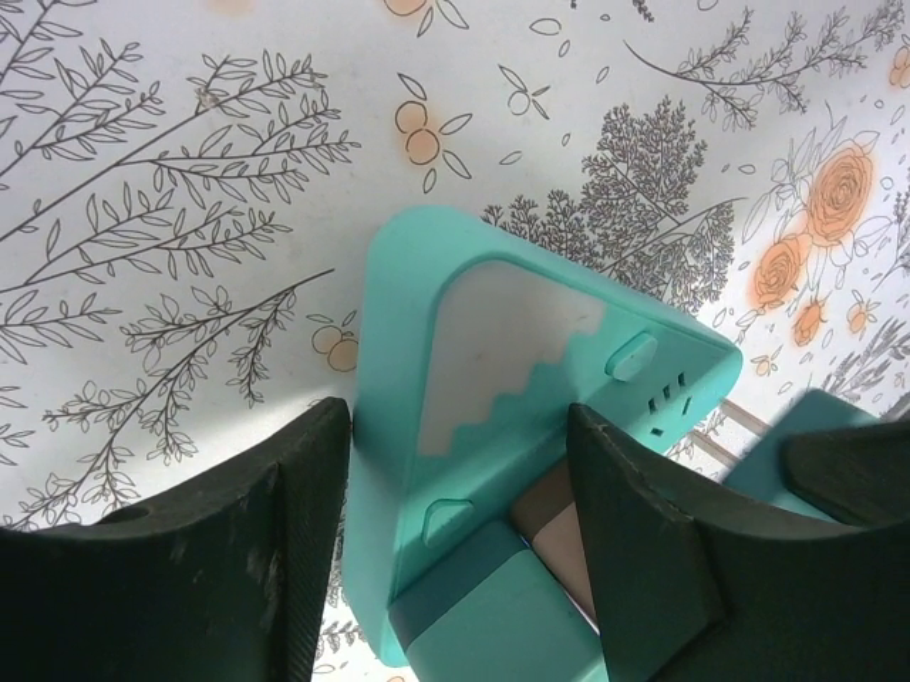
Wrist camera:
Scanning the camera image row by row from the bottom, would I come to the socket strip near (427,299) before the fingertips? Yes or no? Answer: no
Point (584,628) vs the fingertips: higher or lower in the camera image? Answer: lower
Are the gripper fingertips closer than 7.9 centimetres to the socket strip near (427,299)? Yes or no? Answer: yes
